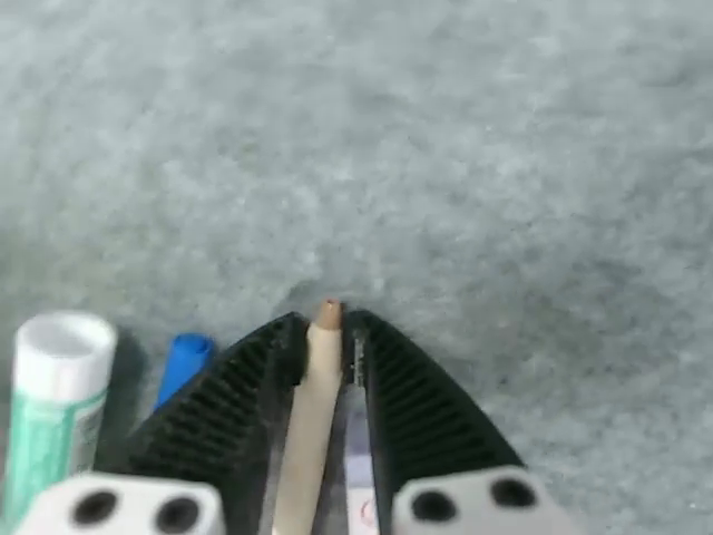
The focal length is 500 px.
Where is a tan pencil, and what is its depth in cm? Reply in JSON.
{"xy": [318, 391], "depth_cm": 11.5}
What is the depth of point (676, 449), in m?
0.13
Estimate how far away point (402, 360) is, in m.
0.11
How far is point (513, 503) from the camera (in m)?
0.08
